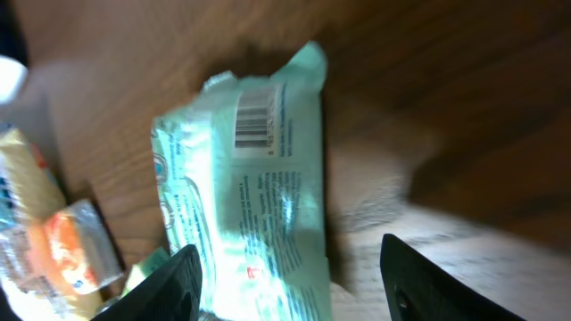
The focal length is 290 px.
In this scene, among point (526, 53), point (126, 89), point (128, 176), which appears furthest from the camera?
point (128, 176)

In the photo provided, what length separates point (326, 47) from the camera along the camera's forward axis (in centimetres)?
11.4

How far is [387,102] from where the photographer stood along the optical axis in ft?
0.350

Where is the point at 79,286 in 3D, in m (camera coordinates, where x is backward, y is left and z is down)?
(-0.238, 0.169, 0.106)

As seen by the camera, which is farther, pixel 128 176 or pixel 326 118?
pixel 128 176

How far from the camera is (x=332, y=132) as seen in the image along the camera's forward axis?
12.1cm

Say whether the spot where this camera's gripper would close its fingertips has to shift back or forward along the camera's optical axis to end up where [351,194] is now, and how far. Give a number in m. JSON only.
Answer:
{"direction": "forward", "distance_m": 0.028}

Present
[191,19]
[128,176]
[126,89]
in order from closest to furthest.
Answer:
[191,19] < [126,89] < [128,176]

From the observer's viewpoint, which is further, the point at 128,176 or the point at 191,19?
the point at 128,176

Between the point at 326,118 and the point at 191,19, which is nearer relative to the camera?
the point at 326,118

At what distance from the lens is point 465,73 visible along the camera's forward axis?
92 mm

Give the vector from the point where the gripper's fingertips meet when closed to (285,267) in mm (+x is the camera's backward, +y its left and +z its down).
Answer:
(-12, -1, 5)

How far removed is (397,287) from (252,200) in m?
0.054

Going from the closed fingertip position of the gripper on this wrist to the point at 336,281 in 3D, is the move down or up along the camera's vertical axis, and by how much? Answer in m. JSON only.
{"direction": "down", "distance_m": 0.023}

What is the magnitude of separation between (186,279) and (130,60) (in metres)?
0.152

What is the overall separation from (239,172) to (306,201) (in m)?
0.028

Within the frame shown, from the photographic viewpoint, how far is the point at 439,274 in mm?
68

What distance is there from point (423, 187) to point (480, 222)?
21 mm

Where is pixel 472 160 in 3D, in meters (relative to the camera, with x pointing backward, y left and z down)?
(-0.097, -0.064, 0.000)

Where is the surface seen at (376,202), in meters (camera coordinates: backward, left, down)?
(-0.118, -0.038, 0.018)

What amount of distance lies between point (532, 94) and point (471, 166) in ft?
0.088

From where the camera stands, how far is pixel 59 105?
24.5cm

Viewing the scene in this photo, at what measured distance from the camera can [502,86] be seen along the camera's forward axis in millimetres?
88

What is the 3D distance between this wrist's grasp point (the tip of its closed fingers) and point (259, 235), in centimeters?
1.5

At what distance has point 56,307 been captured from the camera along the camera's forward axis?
23.8 centimetres

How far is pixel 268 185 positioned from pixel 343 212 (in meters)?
0.042

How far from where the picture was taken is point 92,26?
193 mm
